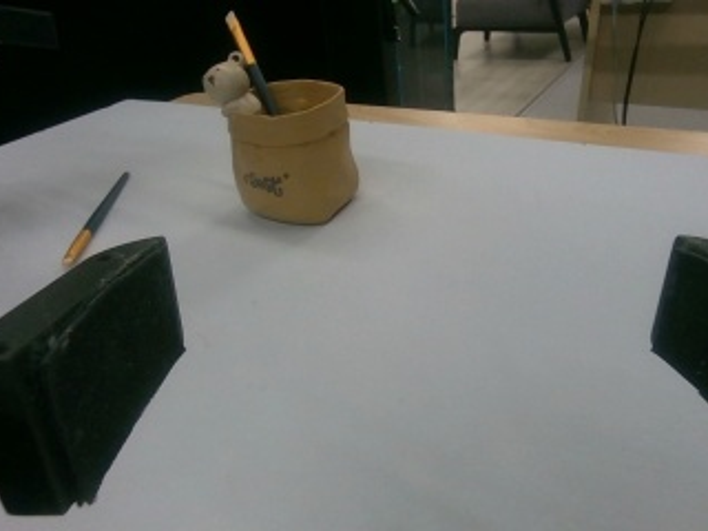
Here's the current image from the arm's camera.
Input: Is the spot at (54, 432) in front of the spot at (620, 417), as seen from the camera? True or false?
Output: true
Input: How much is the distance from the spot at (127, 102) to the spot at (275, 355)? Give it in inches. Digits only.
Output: 23.0
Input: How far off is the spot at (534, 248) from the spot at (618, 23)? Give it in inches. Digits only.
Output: 53.6
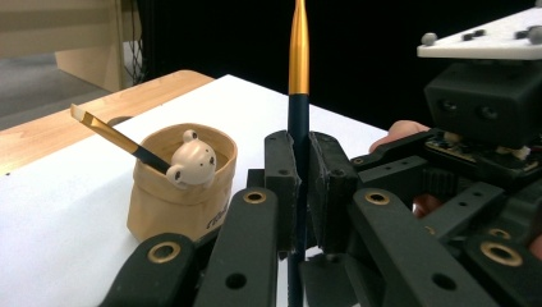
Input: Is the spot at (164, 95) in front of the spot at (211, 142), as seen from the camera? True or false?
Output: false
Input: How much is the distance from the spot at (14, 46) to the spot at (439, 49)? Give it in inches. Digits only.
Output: 65.4
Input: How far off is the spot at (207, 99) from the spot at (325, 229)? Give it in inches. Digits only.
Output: 16.4
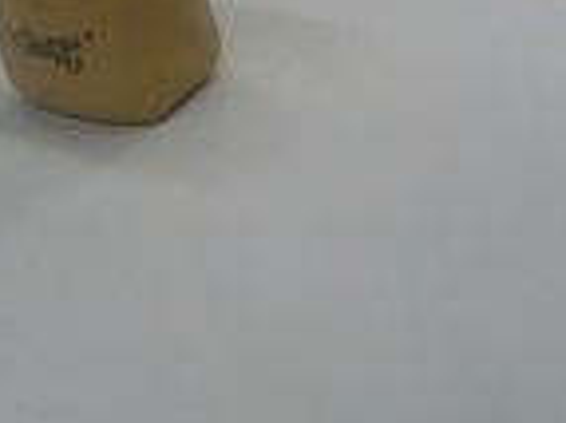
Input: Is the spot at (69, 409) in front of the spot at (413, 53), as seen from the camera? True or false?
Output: true
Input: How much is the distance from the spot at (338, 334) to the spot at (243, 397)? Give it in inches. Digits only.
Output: 1.2
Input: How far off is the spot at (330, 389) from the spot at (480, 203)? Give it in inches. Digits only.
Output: 3.4
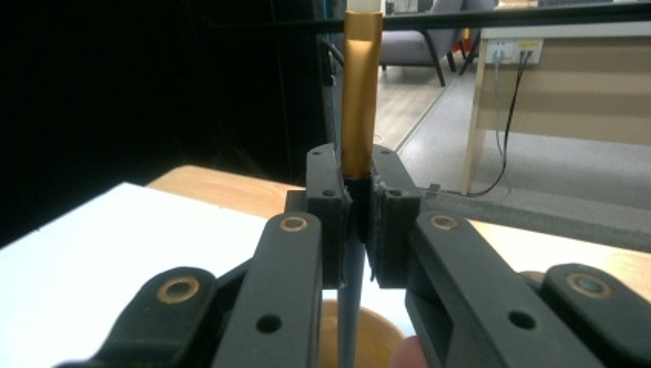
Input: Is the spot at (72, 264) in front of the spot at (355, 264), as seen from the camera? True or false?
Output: false
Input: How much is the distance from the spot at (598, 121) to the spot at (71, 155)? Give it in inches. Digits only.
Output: 66.2
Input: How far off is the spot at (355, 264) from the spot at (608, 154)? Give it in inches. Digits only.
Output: 87.3
